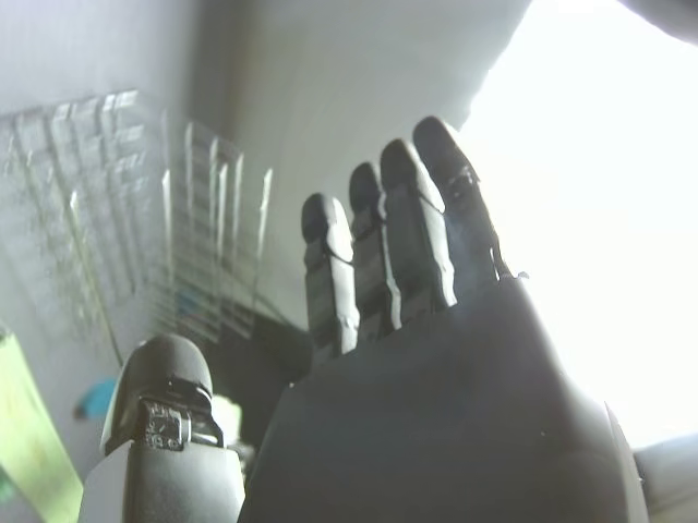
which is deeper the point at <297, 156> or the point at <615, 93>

The point at <297, 156> sits farther back.

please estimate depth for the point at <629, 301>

49.0 centimetres, roughly.

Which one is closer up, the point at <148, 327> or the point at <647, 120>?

Looks like the point at <647, 120>.

